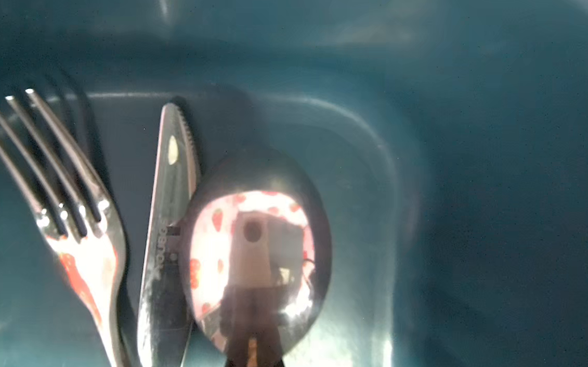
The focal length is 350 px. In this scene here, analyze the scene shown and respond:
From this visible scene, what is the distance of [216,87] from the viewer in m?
0.097

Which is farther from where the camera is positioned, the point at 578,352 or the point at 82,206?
the point at 82,206

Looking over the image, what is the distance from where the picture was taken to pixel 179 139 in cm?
9.6

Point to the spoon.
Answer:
(257, 253)

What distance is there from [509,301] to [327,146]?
0.056 meters

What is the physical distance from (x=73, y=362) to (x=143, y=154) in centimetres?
6.5

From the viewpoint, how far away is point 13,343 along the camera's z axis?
0.098m

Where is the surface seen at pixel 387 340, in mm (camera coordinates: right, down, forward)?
(30, 48, 121)

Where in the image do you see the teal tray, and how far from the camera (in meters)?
[527,165], 0.074 meters

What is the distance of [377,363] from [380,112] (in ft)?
0.251

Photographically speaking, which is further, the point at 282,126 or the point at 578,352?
the point at 282,126

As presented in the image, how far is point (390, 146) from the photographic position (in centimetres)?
11.0

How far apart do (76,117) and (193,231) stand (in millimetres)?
46

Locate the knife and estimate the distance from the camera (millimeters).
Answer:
(167, 253), 101 millimeters

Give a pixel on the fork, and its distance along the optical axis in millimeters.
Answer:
(72, 208), 94 millimeters

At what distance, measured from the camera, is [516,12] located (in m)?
0.049

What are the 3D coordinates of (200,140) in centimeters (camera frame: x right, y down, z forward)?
(-2.8, -1.2, 10.0)

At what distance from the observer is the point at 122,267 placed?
0.100 meters

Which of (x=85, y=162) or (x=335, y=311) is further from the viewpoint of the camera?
(x=335, y=311)

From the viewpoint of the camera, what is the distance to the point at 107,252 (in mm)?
98

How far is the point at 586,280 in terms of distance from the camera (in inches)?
2.71
